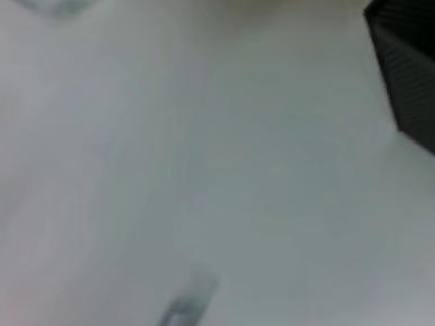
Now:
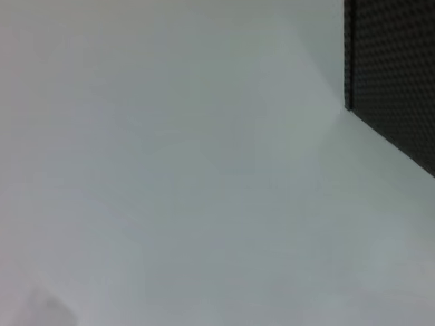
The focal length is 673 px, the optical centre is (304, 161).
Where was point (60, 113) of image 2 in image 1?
[205, 141]
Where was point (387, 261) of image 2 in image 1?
[427, 236]
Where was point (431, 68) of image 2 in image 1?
[432, 103]
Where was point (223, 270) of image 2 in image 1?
[314, 243]
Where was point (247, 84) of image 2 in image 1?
[328, 116]
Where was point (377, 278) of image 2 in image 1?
[419, 247]
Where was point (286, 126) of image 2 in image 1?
[355, 145]
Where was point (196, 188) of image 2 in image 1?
[295, 188]
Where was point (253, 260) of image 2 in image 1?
[334, 236]
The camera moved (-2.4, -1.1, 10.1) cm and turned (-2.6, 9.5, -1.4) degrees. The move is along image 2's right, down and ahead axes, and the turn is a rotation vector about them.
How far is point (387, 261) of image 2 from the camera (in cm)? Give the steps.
Same point in image 1: (427, 236)
Lens distortion: small
Without the rotation = (427, 236) rotated by (2.6, -9.5, 1.4) degrees = (312, 206)
Shift in x = 312 - 387 = -75 px
Pixels from centre = 312 - 304 = 8 px
Depth = (focal length * move right - pixels from centre * move ahead) / shift = (673 * (-2.4) - 8 * 10.1) / (-75) = (-1615.2 - 80.8) / (-75) = -1696 / (-75) = 22.6 cm
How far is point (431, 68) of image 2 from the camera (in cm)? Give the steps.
Same point in image 1: (432, 103)
Lens distortion: small
Without the rotation = (432, 103) rotated by (2.6, -9.5, 1.4) degrees = (321, 75)
Shift in x = 321 - 431 = -110 px
Pixels from centre = 321 - 304 = 17 px
Depth = (focal length * move right - pixels from centre * move ahead) / shift = (673 * (-2.4) - 17 * 10.1) / (-110) = (-1615.2 - 171.7) / (-110) = -1786.9 / (-110) = 16.2 cm
